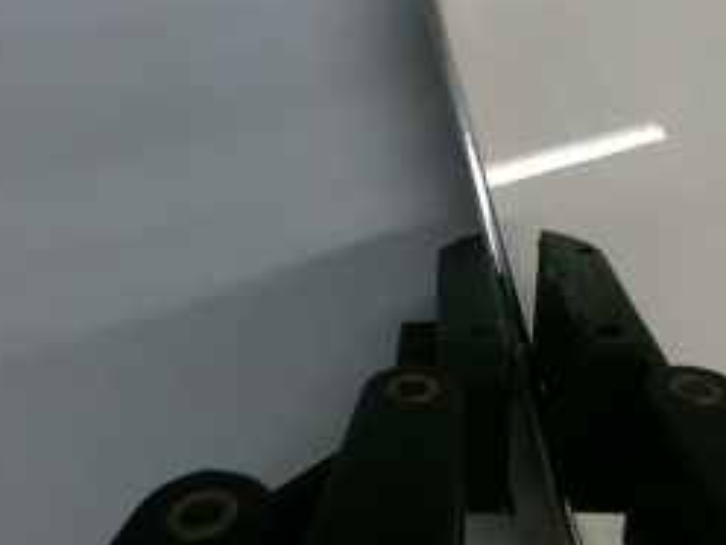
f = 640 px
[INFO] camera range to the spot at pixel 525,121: 11.8 cm
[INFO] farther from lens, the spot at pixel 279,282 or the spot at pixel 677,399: The spot at pixel 279,282
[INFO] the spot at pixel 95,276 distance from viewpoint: 11.2 cm
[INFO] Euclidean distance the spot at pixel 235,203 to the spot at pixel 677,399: 8.1 cm
